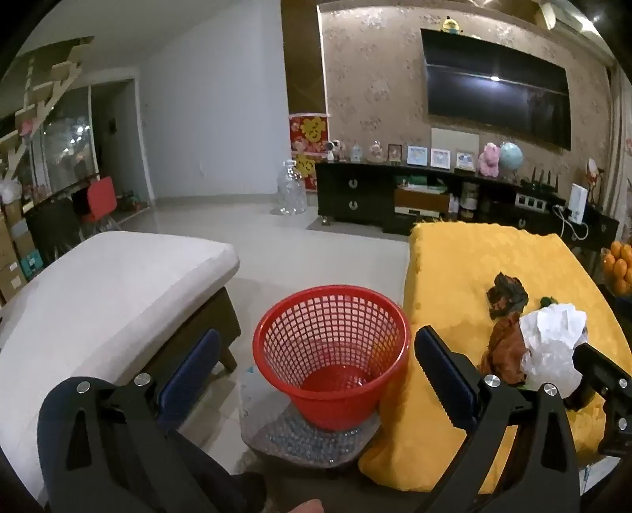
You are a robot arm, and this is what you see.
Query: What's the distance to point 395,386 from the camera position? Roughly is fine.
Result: 0.27 meters
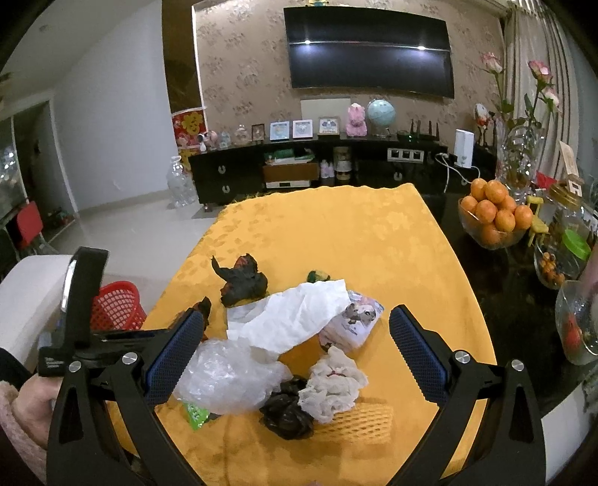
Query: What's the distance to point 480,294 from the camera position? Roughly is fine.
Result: 0.29 meters
